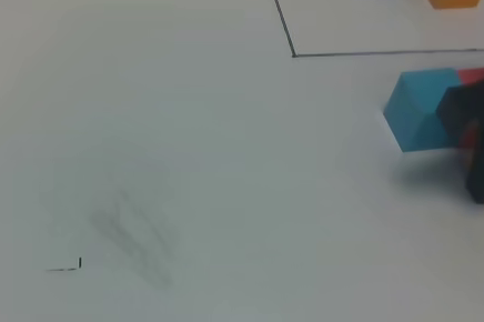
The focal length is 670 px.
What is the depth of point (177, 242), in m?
0.404
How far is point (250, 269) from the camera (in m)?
0.396
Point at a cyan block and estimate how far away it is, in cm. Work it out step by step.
Position in the image: (410, 113)
Edges: (420, 71), (427, 149)
Span in the image = √((427 − 420)² + (149 − 71)²) = 78 px
True span ≈ 5.1 cm
Distance = focal length × true span / span in the image = 670 × 5.1 / 78 = 43.8 cm
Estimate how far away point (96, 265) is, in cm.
39.2
